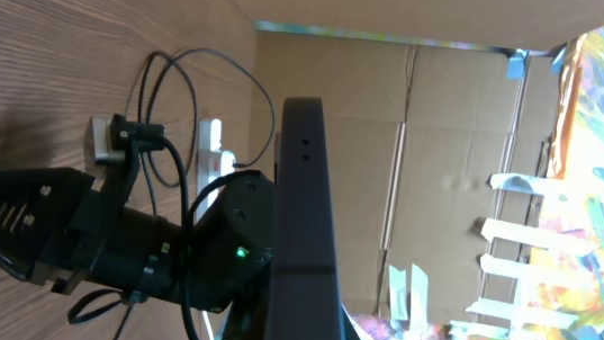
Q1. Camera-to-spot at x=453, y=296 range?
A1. About 43.2 inches

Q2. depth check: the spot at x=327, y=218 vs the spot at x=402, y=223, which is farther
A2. The spot at x=402, y=223

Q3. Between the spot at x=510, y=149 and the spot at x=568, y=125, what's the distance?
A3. About 6.7 inches

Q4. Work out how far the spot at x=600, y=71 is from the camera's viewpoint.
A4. About 39.0 inches

